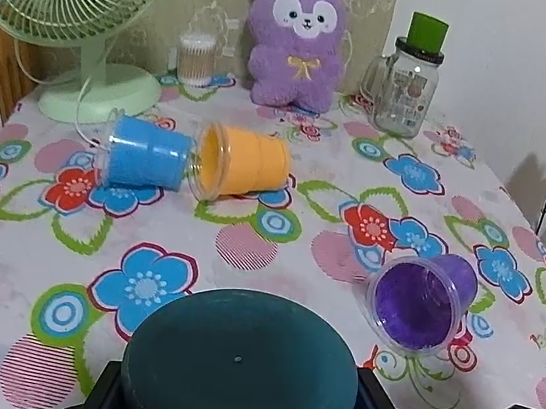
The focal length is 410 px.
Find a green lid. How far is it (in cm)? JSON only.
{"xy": [427, 32], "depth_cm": 43.3}
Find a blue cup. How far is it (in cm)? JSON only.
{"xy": [135, 154], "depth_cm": 34.7}
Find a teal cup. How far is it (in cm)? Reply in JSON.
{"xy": [237, 382], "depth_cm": 9.3}
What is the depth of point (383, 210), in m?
0.418
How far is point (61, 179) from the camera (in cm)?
38.7
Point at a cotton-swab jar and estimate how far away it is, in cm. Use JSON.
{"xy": [197, 50], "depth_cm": 52.5}
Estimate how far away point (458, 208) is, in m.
0.444
